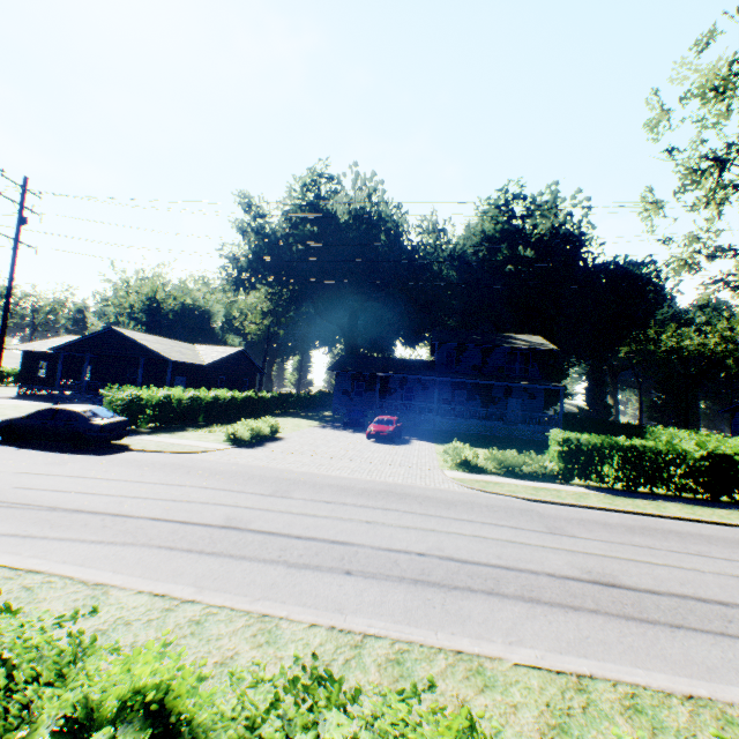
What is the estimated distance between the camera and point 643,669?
4.95m

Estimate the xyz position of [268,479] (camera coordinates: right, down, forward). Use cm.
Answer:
(-349, 381, 1278)

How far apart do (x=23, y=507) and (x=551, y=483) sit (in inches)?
694

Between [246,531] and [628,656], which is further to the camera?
[246,531]

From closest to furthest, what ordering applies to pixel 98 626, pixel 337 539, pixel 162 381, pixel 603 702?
pixel 603 702, pixel 98 626, pixel 337 539, pixel 162 381

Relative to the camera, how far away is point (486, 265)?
54625mm

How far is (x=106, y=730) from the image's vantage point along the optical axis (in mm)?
1716

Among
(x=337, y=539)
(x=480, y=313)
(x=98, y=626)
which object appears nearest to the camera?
(x=98, y=626)

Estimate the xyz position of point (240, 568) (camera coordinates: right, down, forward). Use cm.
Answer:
(-232, 358, 665)

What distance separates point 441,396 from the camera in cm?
3612

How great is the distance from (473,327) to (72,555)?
61.1m

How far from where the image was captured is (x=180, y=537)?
769 centimetres

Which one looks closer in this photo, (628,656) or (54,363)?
(628,656)

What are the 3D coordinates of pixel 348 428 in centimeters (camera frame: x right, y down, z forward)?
(-183, 510, 3172)

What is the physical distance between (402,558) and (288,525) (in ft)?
9.44

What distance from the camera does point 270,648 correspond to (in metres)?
4.56

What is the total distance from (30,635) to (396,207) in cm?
7270

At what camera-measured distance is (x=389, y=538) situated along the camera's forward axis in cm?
857

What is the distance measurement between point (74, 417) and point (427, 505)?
47.8 ft

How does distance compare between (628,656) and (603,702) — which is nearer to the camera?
(603,702)

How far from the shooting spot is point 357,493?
1202 cm

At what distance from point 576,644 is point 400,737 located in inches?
206

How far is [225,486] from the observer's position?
37.8 ft
